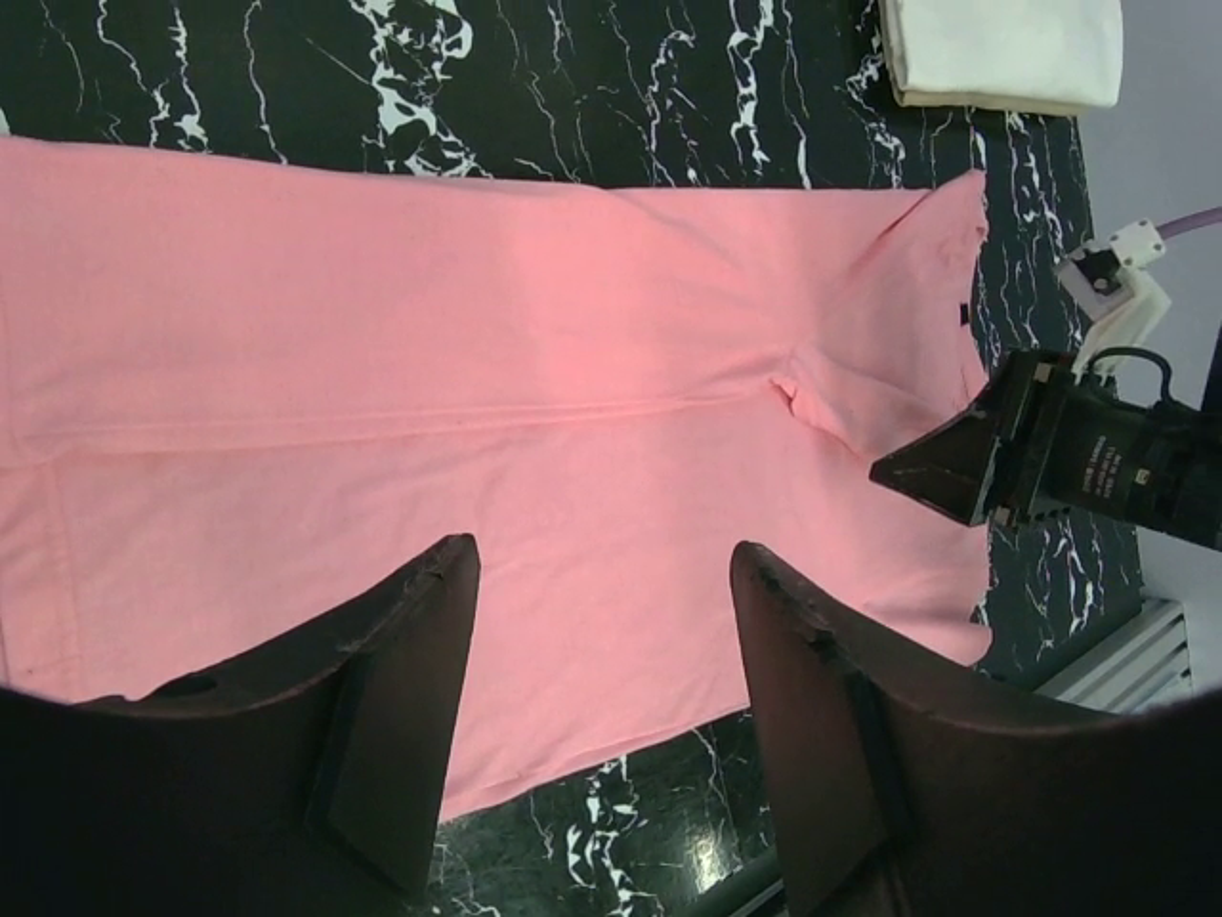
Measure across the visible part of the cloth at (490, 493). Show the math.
Real span ~ 31.4 cm
Opposite edges: (479, 806), (502, 182)
Span in pixels = sqrt((502 - 479)**2 + (806 - 182)**2) = 624 px
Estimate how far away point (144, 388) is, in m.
0.297
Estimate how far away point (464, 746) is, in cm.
36.7
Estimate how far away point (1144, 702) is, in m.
0.705
